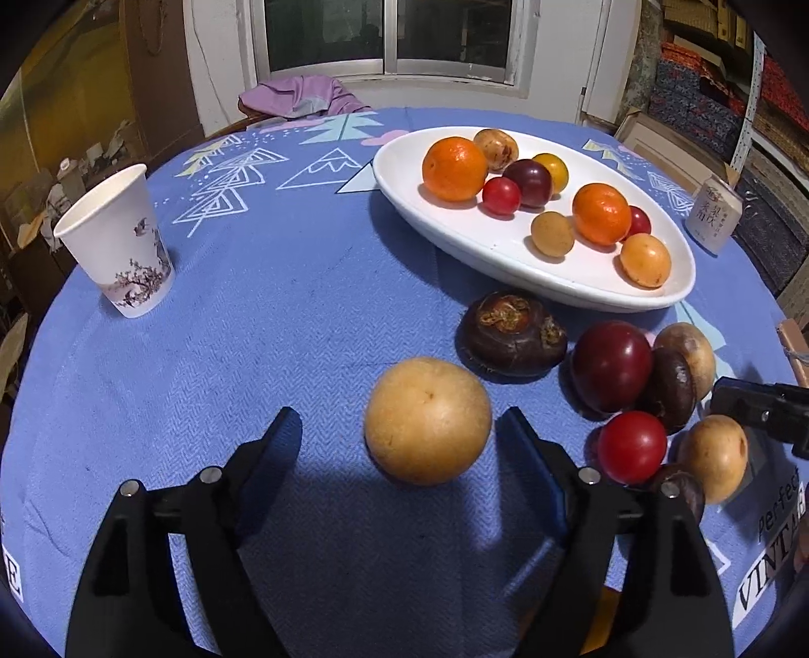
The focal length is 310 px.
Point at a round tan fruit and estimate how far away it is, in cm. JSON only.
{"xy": [428, 420], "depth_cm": 9.1}
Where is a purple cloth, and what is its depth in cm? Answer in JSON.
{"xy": [303, 96], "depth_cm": 71.3}
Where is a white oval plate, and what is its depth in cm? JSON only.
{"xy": [505, 273], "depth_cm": 13.1}
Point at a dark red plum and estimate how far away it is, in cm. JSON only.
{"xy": [612, 366], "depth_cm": 10.1}
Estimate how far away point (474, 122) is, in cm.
36.3
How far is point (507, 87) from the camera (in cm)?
95.9
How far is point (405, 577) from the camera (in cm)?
8.3
